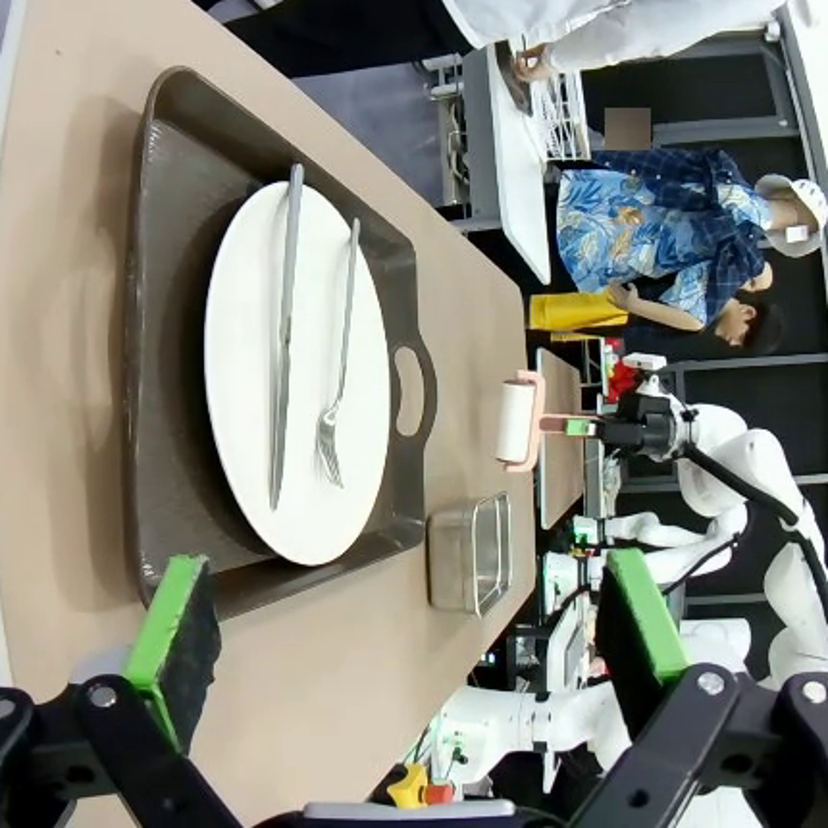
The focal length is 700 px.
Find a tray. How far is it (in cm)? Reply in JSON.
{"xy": [205, 155], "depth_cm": 39.6}
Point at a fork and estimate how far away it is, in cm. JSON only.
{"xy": [326, 428], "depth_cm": 49.3}
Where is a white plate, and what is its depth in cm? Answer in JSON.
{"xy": [316, 520], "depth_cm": 46.4}
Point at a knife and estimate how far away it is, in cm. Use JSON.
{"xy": [295, 174], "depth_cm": 44.0}
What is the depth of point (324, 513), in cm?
47.7
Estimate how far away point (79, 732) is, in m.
0.091
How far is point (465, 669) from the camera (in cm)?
84.2
